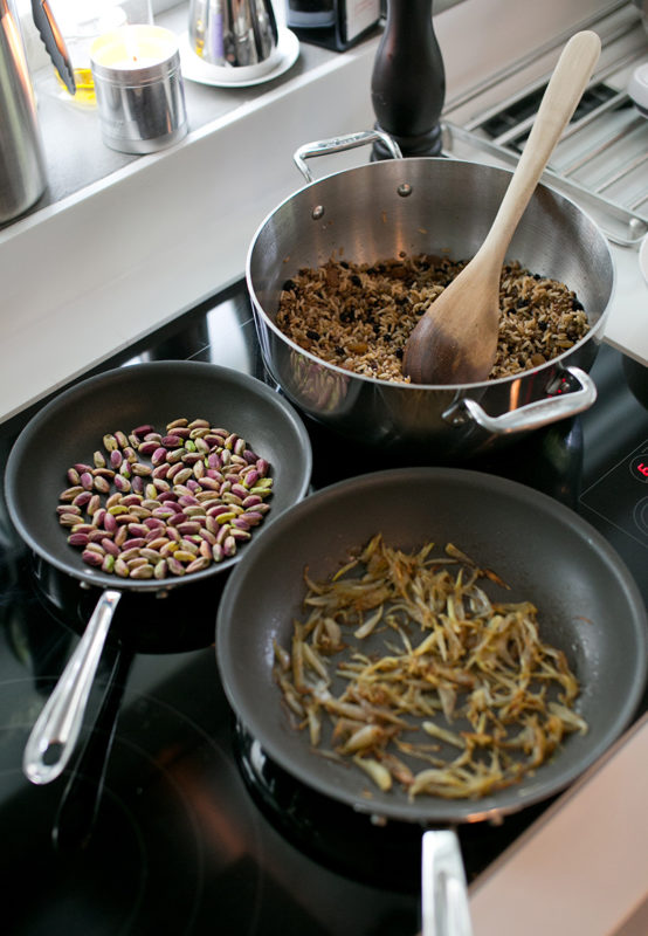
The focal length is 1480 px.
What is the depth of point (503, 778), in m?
0.830
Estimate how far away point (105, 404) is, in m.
1.019
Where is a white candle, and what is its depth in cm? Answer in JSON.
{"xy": [139, 88], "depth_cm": 110.9}
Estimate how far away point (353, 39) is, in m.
1.250
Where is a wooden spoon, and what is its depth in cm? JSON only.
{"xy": [476, 283], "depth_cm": 101.2}
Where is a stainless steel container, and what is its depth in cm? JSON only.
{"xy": [432, 228], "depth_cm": 113.9}
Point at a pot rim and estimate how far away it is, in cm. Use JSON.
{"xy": [449, 387], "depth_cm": 90.7}
